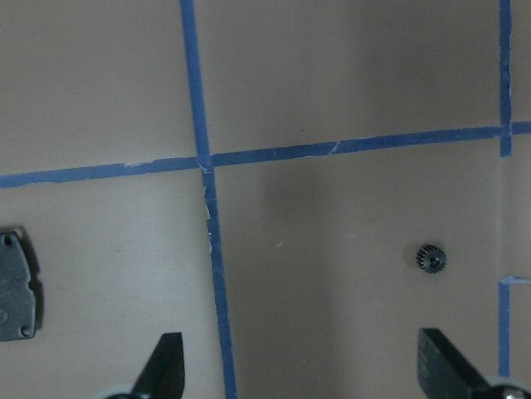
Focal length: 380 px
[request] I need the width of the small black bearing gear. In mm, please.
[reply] Roughly 23 millimeters
